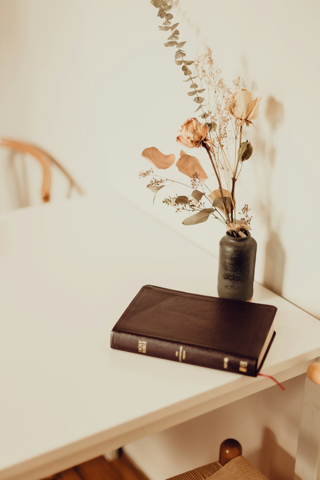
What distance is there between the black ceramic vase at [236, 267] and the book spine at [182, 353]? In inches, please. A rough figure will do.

8 in

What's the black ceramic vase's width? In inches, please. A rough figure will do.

2 in

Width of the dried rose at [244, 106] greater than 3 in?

no

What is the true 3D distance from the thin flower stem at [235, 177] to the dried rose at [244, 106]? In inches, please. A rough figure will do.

6 in

